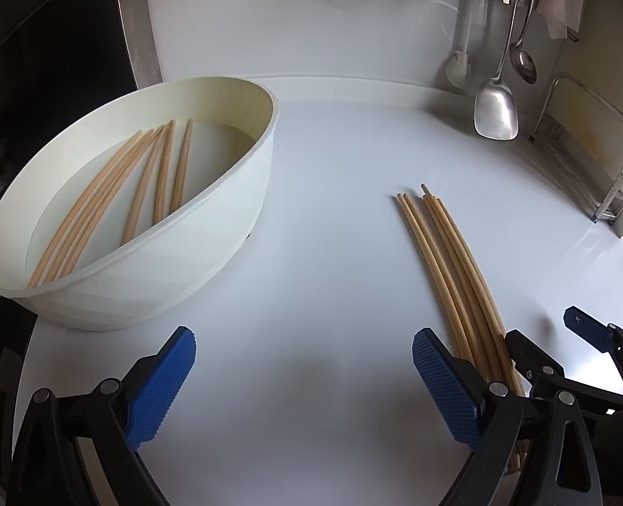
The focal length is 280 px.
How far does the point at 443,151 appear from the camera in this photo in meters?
0.302

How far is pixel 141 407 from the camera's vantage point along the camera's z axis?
6.0cm

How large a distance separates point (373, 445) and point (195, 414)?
0.100 metres

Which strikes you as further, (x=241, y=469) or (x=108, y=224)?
(x=108, y=224)

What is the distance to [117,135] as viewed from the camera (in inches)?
10.31

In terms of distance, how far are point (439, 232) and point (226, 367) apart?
0.626 feet

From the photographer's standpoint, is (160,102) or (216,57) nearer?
(160,102)

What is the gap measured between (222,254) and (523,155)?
455 millimetres

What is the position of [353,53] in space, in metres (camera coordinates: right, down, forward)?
(0.064, -0.296, 0.333)

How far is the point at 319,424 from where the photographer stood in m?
0.129

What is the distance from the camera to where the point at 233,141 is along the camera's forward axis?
0.251 meters

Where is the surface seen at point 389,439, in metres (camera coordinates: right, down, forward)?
(0.044, 0.102, 0.123)

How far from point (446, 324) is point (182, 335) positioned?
15.8 centimetres

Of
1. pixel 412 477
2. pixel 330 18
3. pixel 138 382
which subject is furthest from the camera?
pixel 330 18

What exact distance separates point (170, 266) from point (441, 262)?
18.1 centimetres

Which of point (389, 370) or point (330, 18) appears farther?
point (330, 18)

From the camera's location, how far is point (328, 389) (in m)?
0.142

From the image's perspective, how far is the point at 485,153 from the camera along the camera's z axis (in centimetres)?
31.4

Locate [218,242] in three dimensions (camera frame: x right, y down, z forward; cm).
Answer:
(-5.2, -0.6, 15.1)

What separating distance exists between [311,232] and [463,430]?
0.173 meters

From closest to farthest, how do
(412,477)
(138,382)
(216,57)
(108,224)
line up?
(138,382) < (412,477) < (108,224) < (216,57)

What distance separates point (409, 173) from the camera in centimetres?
26.8

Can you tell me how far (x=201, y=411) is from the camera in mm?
129
